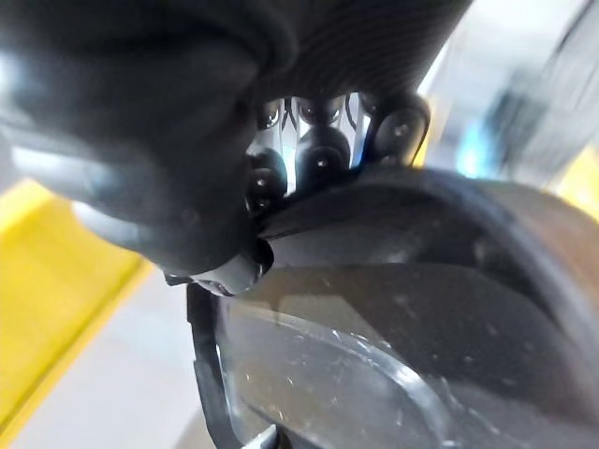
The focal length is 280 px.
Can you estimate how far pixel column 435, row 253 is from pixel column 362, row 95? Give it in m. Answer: ~0.055 m
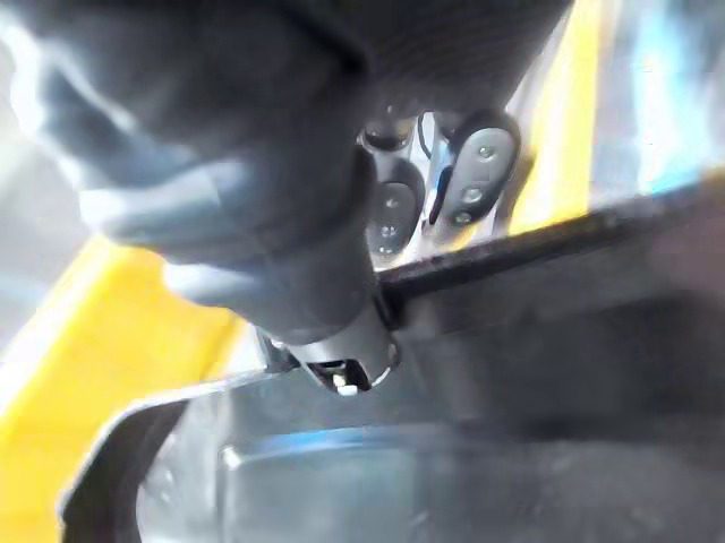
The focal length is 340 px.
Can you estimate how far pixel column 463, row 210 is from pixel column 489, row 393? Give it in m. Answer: ~0.069 m
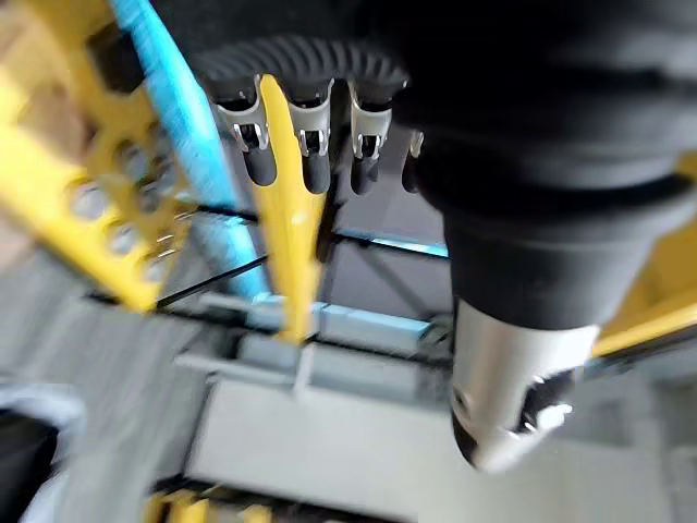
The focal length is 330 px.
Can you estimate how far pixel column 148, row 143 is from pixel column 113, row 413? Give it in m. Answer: ~1.060 m
